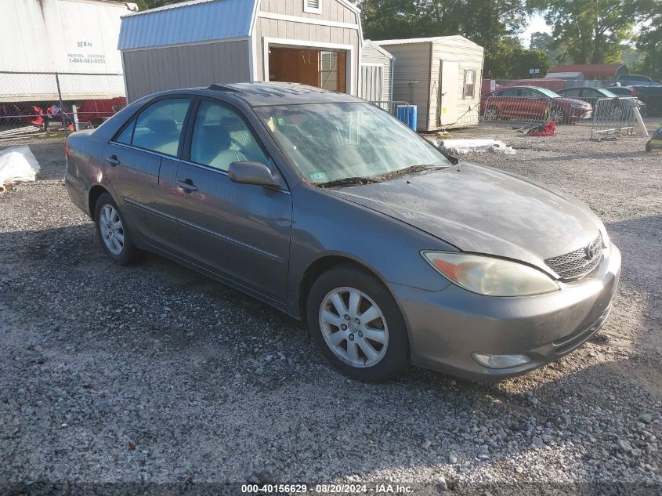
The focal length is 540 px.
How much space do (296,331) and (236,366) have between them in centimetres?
60

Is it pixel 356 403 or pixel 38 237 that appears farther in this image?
pixel 38 237

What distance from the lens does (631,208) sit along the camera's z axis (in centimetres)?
755

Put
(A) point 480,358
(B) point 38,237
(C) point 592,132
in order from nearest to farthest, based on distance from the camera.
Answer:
(A) point 480,358 < (B) point 38,237 < (C) point 592,132

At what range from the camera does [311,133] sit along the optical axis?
12.6 feet

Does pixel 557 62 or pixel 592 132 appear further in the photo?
pixel 557 62

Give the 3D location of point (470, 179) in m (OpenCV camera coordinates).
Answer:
(1.01, -0.50, 3.89)

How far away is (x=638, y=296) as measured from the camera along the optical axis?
4555 millimetres

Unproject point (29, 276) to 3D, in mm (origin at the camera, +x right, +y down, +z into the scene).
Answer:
(-2787, 268, 4949)

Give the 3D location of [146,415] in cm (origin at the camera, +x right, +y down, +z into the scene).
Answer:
(-101, 92, 293)

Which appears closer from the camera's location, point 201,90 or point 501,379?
point 501,379

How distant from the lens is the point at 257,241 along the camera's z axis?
3.57m

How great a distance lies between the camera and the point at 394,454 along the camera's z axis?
8.71 ft

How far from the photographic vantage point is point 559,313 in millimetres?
2801

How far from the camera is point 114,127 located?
16.3 feet

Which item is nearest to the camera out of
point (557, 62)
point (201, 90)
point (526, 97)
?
point (201, 90)

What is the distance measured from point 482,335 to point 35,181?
9.18 m

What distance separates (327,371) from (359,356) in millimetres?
291

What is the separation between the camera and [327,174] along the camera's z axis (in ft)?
11.7

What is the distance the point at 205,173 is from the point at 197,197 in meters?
0.19

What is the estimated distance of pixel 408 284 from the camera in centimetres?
282

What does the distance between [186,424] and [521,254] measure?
2.01 metres

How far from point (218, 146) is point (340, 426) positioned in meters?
2.23
